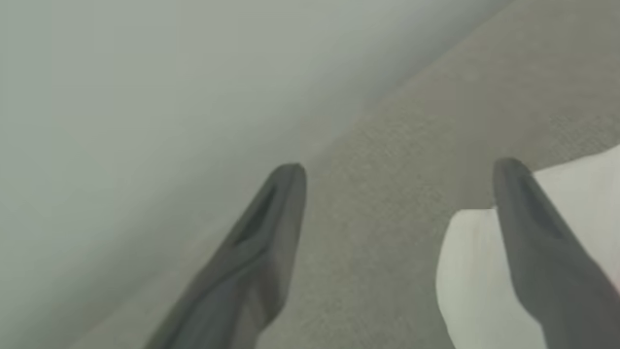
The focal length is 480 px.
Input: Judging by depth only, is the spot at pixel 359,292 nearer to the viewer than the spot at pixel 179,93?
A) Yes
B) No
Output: A
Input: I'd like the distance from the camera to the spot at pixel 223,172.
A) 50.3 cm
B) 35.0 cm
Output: A
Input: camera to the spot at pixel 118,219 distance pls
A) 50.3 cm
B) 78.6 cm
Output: A
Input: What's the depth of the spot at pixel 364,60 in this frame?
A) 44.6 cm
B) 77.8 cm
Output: A
